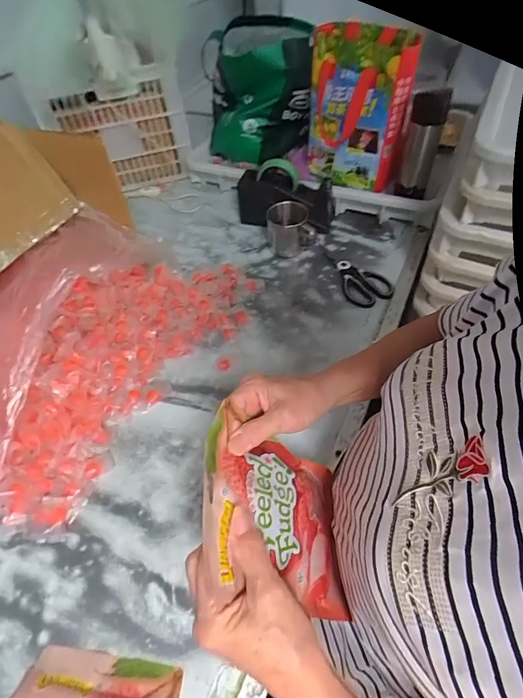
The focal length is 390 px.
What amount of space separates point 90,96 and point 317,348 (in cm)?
71.7

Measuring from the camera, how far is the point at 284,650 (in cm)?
25.2

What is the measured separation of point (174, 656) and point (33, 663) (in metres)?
0.149

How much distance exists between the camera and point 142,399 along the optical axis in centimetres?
60.5

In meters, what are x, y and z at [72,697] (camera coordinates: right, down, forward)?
(-0.184, 0.339, 0.383)

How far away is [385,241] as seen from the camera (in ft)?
2.714

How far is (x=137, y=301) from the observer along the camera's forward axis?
2.350 ft

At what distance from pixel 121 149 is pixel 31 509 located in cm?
82.8

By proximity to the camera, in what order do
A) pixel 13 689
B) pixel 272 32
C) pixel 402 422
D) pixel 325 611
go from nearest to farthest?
1. pixel 402 422
2. pixel 325 611
3. pixel 13 689
4. pixel 272 32

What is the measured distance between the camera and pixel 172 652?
0.412 meters

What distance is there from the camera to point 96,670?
404mm

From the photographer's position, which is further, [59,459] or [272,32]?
[272,32]

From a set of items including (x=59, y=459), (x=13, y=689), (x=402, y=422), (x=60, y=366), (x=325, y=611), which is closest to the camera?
(x=402, y=422)

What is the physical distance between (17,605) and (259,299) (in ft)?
1.826

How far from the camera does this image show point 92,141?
2.195ft

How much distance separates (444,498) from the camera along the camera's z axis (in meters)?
0.255

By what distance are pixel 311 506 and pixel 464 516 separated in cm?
17.4

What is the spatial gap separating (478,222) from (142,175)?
80.8 cm

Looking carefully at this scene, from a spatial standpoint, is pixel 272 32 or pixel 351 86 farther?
pixel 272 32

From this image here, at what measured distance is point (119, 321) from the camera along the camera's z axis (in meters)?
0.651

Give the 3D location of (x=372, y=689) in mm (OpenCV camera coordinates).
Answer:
(105, 322, 372)

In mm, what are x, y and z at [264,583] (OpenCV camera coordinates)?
(2, 161, 271)

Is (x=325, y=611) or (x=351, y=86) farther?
(x=351, y=86)
